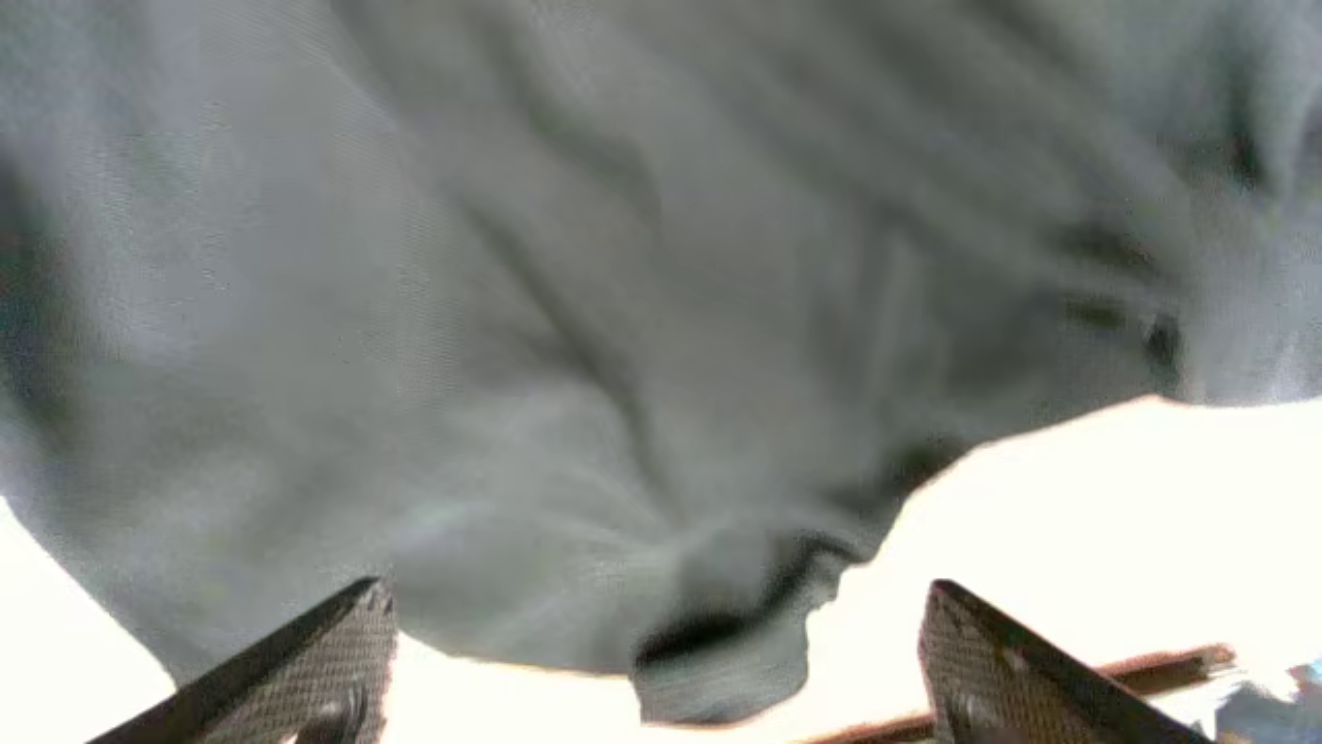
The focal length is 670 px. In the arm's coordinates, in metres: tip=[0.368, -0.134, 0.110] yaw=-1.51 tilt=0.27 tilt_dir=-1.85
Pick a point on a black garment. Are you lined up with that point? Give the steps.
Black garment: at (529, 296)
Where the gripper would land: (554, 277)
Error right in the picture ≈ -0.008 m
Error up in the picture ≈ -0.006 m
Picture right, in the arm's axes = (cos(yaw), sin(yaw)) = (cos(-1.51), sin(-1.51)) = (0.061, -0.998)
Picture up, in the arm's axes = (-sin(yaw), cos(yaw)) = (0.998, 0.061)
Move = error right × picture right + error up × picture up = -0.008 × (0.061, -0.998) + (-0.006) × (0.998, 0.061) = (-0.006, 0.008) m
Target = tip + move = (0.368, -0.134) + (-0.006, 0.008) = (0.362, -0.126) m
Length of the move = √((-0.006)² + 0.008²) = 0.010 m
Lined up (within 0.02 m)? 0.010 < 0.02, so yes
